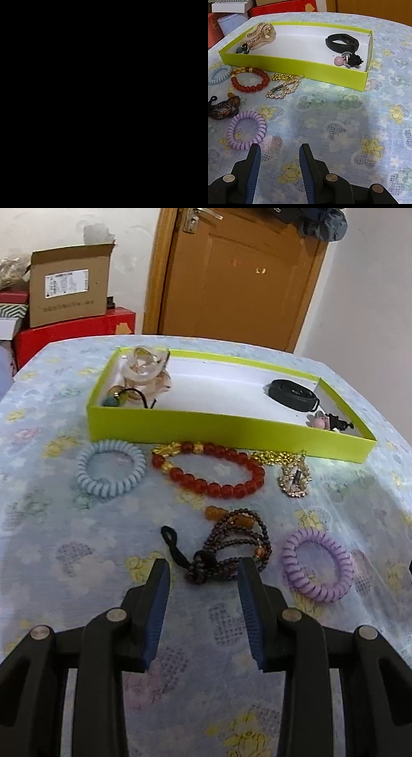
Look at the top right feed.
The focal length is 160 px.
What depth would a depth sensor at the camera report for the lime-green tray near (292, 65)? 22.2 cm
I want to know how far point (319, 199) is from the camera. 6.6 cm
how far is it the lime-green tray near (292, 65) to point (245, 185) 18.2 cm
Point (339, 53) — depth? 27.1 cm
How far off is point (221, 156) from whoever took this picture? 15.1 cm
